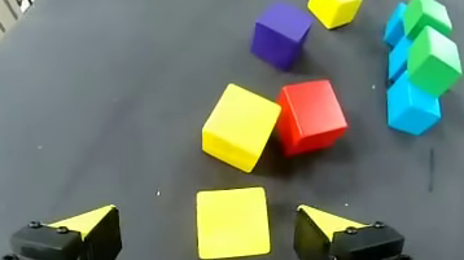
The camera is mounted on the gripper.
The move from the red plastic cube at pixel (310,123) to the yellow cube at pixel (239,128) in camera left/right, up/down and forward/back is 4cm to the left, 0cm down and 0cm back.
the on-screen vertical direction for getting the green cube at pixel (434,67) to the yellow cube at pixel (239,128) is down
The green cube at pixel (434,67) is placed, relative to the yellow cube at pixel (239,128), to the right in this shot.
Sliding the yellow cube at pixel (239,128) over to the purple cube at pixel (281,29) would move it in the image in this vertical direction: up.
